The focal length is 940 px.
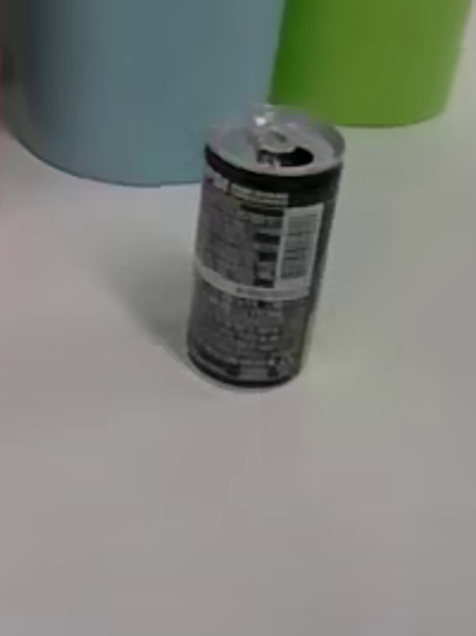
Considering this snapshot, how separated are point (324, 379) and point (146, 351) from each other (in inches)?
2.98

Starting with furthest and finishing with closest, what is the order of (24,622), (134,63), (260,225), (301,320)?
1. (134,63)
2. (301,320)
3. (260,225)
4. (24,622)

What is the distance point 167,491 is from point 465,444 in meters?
0.116

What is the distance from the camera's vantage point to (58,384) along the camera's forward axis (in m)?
0.379

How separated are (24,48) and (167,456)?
25.9 cm

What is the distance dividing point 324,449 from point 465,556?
6.3 centimetres

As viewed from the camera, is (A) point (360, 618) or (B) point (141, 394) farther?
(B) point (141, 394)

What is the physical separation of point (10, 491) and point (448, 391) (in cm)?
17.8

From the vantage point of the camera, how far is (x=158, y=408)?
0.371m

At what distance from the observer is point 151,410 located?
0.369 metres

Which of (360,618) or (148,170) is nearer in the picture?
(360,618)

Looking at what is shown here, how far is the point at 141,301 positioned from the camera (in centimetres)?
42.9

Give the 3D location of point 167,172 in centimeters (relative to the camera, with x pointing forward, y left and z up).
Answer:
(50.9, 3.9, 8.0)

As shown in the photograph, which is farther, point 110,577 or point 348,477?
point 348,477

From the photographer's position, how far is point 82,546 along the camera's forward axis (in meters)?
0.315

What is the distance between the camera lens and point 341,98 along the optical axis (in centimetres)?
58.2

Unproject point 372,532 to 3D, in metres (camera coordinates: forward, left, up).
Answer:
(0.329, -0.045, -0.072)

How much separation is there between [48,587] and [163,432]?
0.078 meters

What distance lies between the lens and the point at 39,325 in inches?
16.08

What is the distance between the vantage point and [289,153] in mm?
340

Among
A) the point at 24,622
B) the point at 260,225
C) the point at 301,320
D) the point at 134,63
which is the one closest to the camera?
the point at 24,622

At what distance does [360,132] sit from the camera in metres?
0.591

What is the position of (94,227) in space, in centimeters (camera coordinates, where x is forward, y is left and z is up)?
(47.5, 7.4, 4.7)
